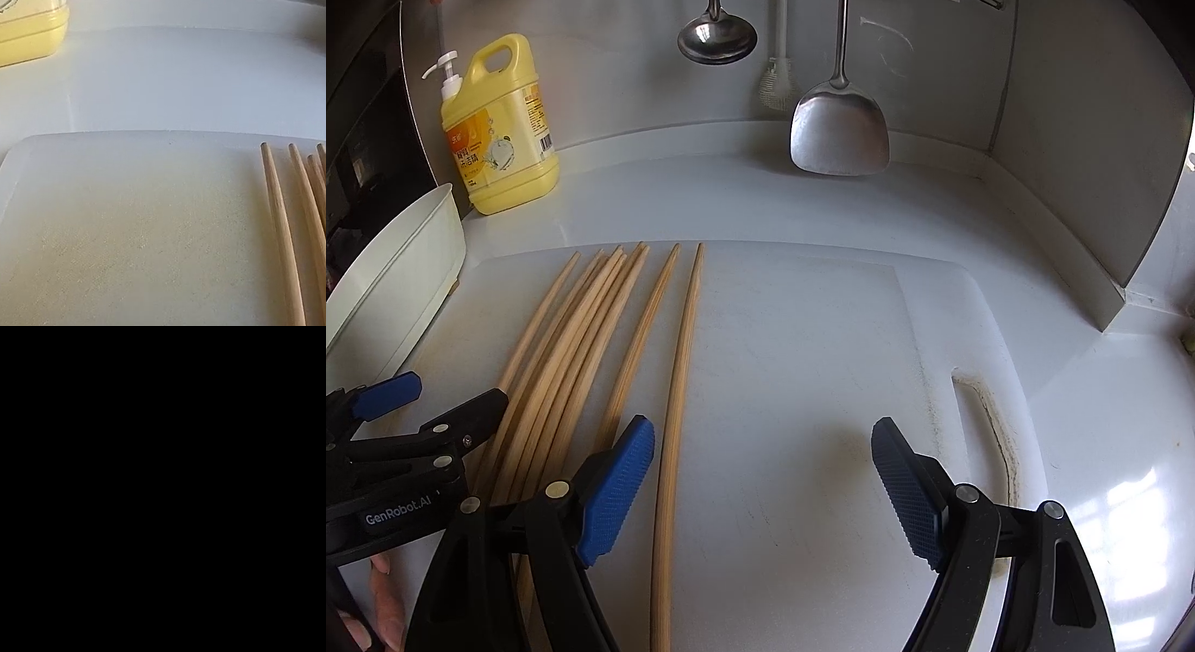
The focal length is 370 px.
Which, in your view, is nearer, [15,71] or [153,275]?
[153,275]

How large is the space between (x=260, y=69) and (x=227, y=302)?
216mm

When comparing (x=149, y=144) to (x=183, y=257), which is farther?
(x=149, y=144)

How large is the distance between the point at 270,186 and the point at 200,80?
0.423 ft

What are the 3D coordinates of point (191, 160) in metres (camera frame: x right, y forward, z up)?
(0.014, 0.182, 0.001)

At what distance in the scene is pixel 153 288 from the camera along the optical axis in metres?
0.128

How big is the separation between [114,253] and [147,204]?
2.9cm

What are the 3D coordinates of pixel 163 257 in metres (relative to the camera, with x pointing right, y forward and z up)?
(0.000, 0.139, -0.037)

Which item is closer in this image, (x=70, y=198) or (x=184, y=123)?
(x=70, y=198)

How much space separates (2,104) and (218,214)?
0.188 meters

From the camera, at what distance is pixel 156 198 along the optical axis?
0.534ft

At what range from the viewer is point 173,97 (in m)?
0.248

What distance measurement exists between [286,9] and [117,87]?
209 mm

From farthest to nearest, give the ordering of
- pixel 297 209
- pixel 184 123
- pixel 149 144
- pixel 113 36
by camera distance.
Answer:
1. pixel 113 36
2. pixel 184 123
3. pixel 149 144
4. pixel 297 209

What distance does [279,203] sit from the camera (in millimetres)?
156

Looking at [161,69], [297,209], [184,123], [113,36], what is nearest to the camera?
[297,209]

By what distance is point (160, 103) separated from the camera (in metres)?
0.242

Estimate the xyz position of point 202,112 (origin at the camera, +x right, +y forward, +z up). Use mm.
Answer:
(25, 233, 33)

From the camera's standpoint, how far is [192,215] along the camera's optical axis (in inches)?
6.11

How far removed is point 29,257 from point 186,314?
0.069 m

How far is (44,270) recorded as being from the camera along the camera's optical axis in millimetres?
136

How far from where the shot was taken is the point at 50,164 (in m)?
0.183

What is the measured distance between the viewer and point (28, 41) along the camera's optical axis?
0.966ft
